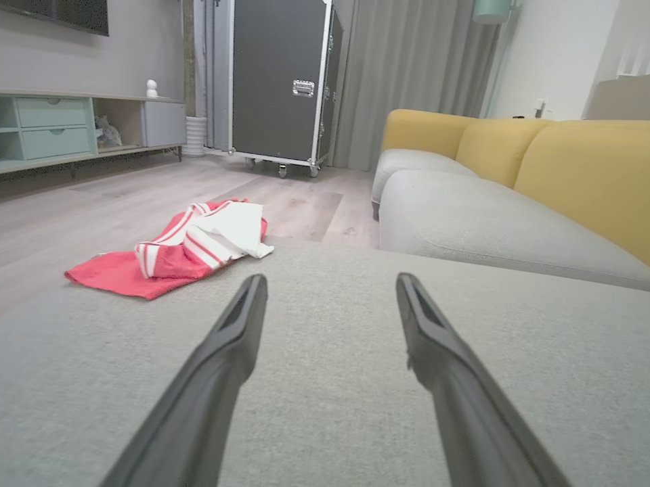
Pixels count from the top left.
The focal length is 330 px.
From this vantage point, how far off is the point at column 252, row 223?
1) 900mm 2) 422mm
2
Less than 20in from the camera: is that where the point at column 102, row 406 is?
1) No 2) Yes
2
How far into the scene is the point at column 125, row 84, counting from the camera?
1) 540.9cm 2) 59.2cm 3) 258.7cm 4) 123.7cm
3
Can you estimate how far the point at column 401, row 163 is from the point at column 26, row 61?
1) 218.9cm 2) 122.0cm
1
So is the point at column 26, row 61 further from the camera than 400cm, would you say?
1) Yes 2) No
2
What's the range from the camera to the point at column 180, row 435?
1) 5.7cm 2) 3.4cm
1
